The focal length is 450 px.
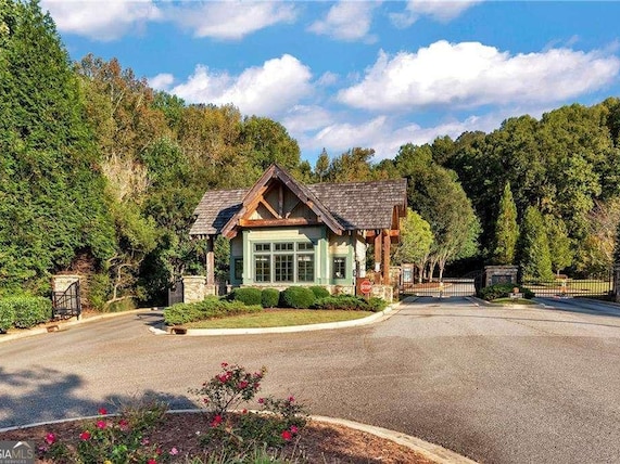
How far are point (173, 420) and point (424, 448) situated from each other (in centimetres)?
294

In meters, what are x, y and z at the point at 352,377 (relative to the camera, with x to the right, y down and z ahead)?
(0.76, 2.62, 8.10)

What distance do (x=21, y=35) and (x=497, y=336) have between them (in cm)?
2156

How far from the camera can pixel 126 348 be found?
38.4 feet

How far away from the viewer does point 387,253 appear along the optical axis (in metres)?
22.4

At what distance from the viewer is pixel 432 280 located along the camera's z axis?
49.5 metres

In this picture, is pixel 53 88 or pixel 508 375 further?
pixel 53 88

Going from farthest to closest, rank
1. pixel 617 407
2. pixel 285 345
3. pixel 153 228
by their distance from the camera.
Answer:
pixel 153 228 > pixel 285 345 > pixel 617 407

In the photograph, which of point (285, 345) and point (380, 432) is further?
point (285, 345)

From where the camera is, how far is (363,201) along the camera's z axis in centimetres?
2184

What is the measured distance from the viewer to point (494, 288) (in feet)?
75.9

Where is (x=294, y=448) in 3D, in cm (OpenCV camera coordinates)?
(-14, 198, 415)

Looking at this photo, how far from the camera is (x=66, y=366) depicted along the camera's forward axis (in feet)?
31.8

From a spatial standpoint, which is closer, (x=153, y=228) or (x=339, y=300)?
(x=339, y=300)

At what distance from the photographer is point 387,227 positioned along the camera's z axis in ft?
66.6

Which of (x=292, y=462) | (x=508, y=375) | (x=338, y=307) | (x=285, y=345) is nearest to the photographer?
(x=292, y=462)

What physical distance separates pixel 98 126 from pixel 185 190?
28.2ft

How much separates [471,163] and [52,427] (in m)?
61.1

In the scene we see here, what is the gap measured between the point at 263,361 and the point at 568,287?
34.4 m

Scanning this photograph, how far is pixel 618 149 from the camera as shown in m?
49.4

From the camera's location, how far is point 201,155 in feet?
143

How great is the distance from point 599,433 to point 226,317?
1266 centimetres

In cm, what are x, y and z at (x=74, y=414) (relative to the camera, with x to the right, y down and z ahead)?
(-331, 257, 637)
